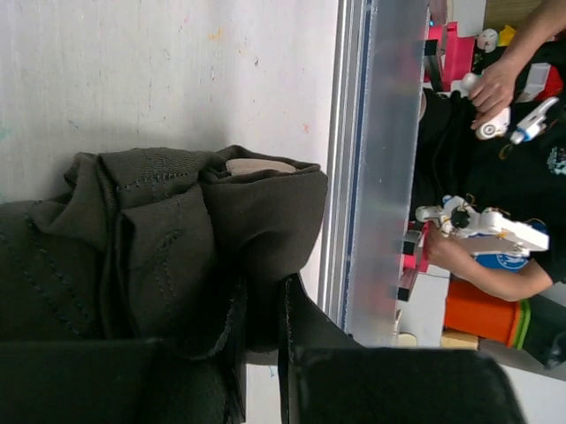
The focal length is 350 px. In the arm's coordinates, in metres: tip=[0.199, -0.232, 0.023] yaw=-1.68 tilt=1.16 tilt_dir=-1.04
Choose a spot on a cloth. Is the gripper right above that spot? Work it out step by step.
Cloth: pixel (150, 240)
Spot straight below the gripper: (227, 261)
Offset right in the image ~ -0.063 m
Offset up in the image ~ 0.034 m
Image right, in the arm's axes = (cos(yaw), sin(yaw)) = (cos(-1.68), sin(-1.68)) = (-0.109, -0.994)
Image up, in the arm's axes = (-sin(yaw), cos(yaw)) = (0.994, -0.109)
Move = offset right * image right + offset up * image up = -0.063 * (-0.109, -0.994) + 0.034 * (0.994, -0.109) = (0.041, 0.059) m
Goal = tip + move = (0.199, -0.232) + (0.041, 0.059) = (0.240, -0.173) m
Distance to move = sqrt(0.041**2 + 0.059**2) = 0.072 m
Lined up (within 0.02 m)? 0.072 >= 0.02, so no
